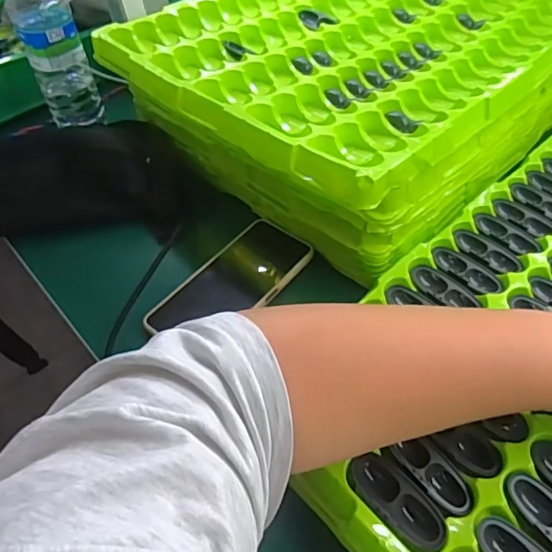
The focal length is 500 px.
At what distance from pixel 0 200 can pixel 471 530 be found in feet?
1.81

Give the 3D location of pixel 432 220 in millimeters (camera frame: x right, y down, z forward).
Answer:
(150, -54, 467)

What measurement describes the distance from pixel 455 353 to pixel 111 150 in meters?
0.42

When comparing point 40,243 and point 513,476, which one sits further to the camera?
point 40,243

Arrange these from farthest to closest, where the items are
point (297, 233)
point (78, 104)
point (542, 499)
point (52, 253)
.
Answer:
point (78, 104) → point (52, 253) → point (297, 233) → point (542, 499)

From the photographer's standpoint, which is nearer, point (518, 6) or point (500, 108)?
point (500, 108)

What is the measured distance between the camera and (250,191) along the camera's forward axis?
52.2 centimetres

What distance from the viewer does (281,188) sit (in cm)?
47.6

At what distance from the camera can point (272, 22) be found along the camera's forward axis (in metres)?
0.58

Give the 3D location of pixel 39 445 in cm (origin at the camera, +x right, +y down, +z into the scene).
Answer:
(-9.4, 6.7, 21.0)

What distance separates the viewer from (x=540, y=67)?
46.6cm

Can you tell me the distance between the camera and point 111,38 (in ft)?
1.75

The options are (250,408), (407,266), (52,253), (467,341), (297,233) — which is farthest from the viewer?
(52,253)

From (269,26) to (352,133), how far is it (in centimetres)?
25.4

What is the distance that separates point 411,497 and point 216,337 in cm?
16.7

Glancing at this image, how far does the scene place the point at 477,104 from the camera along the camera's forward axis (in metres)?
0.42

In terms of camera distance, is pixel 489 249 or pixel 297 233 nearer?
pixel 489 249

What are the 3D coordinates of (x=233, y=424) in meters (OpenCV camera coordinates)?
(-0.019, 0.067, 0.233)

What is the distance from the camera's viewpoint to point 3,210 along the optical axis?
1.872ft

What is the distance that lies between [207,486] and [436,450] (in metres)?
0.19

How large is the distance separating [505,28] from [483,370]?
451mm

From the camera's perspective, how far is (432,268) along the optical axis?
42.6 centimetres

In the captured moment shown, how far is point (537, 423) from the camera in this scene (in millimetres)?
330
